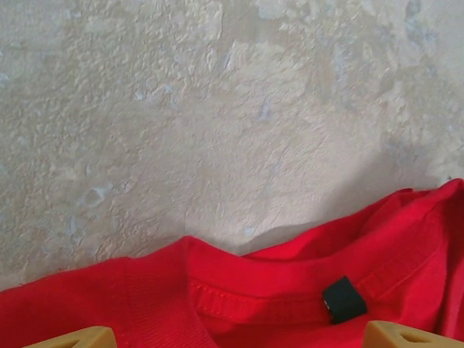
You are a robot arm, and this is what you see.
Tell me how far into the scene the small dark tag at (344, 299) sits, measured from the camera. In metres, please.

I'd estimate 0.145 metres.

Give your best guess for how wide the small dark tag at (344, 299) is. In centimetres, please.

It measures about 1.6 centimetres.

